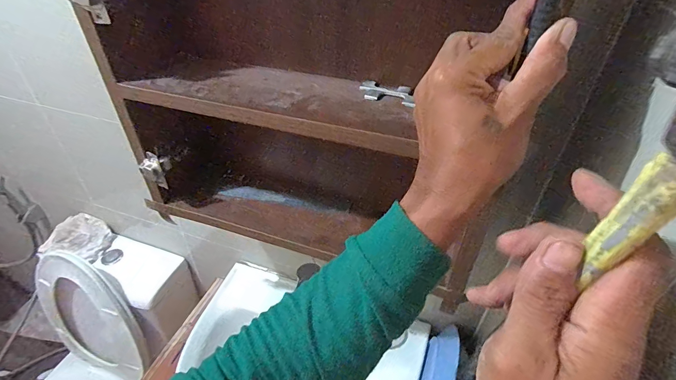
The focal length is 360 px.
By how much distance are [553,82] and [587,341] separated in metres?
0.17

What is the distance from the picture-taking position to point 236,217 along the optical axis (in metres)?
0.58

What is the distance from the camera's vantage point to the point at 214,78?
0.49 meters

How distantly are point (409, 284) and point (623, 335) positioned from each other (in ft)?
0.41

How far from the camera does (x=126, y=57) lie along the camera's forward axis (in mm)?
459

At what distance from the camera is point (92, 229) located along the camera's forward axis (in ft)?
3.12

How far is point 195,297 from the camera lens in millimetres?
986

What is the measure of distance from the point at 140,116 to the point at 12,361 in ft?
3.63

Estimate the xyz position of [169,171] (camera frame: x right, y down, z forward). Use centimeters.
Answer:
(-26.6, -3.0, 56.8)

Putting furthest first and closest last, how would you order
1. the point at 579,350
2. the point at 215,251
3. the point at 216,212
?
the point at 215,251 > the point at 216,212 > the point at 579,350

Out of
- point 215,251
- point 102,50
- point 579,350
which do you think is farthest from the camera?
point 215,251

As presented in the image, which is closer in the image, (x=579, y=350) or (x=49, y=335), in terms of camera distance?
(x=579, y=350)

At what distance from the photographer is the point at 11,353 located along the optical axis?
1.08m

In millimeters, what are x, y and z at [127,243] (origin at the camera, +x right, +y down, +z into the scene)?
(-564, 144, 964)

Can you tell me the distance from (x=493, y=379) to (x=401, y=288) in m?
0.09

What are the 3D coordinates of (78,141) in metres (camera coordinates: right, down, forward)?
(-0.706, -0.133, 0.981)

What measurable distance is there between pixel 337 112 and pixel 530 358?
0.32 m

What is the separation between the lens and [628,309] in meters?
0.17

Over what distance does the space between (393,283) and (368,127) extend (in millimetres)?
197

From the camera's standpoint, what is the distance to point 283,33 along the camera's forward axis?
492 millimetres

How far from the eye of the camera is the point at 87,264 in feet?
2.83

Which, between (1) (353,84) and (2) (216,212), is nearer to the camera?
(1) (353,84)

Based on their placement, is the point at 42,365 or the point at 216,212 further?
the point at 42,365
